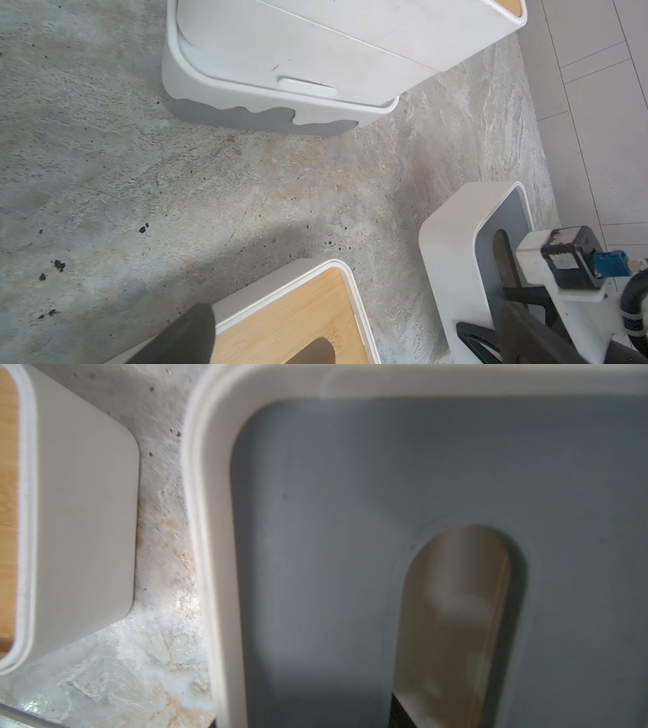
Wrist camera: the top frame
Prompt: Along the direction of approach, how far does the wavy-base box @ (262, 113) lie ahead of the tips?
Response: approx. 15.8 centimeters

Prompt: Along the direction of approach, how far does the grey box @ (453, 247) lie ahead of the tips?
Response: approx. 14.6 centimeters

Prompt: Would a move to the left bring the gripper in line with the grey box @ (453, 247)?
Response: no

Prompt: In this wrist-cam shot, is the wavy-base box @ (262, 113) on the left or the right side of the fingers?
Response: left

